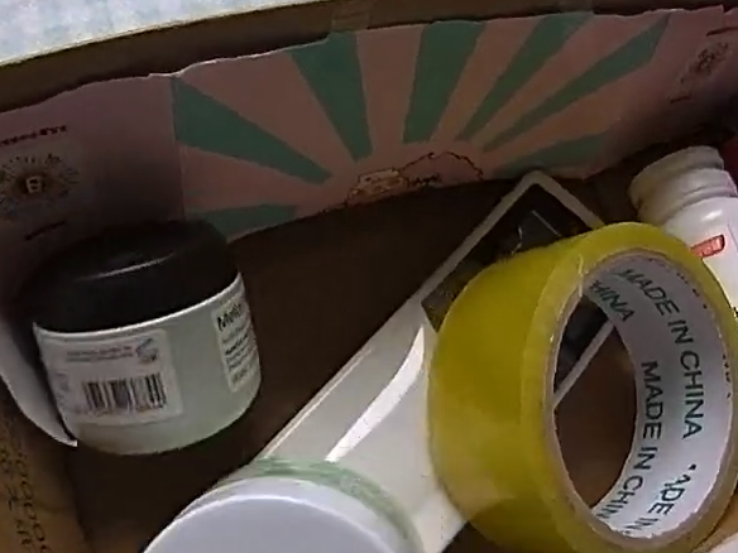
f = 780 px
Which horizontal direction in the camera image points from the white pill bottle at (736, 291) toward the black-lidded jar: left or right?
=> Left
To make the black-lidded jar's bounding box enclose the yellow tape roll as well, do you extend it on the right or left side?
=> Right
If you crop this photo from the bottom edge upward, is the white pill bottle at (736, 291) the last of the two to be cut away, compared with the yellow tape roll?
=> Yes
If this photo were mirrored left-to-right, would the yellow tape roll appear on the left or right of the white pill bottle at (736, 291)?
=> Right
